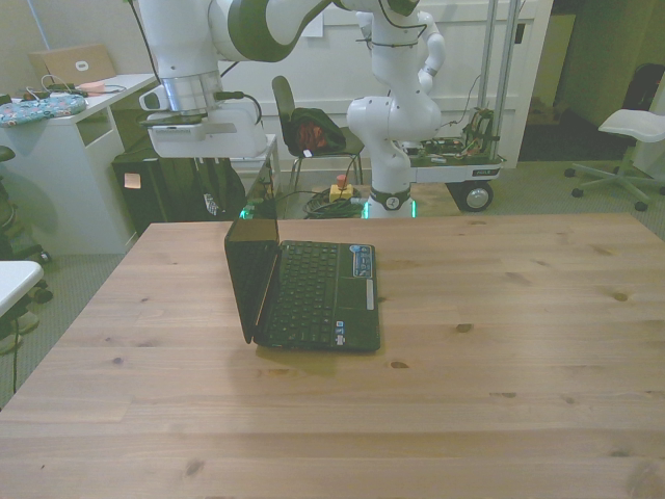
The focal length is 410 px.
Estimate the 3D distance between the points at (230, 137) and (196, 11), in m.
0.170
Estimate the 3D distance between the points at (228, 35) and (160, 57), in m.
0.099
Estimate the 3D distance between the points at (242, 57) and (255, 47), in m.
0.054
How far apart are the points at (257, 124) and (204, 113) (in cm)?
8.0
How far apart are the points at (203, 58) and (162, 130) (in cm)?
14.4
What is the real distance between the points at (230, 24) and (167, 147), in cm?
22.5
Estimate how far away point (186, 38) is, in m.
0.555
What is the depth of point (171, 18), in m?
0.539
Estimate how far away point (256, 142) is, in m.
0.621
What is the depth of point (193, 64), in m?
0.574
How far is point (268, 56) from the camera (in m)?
0.579
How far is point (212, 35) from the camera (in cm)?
59.7
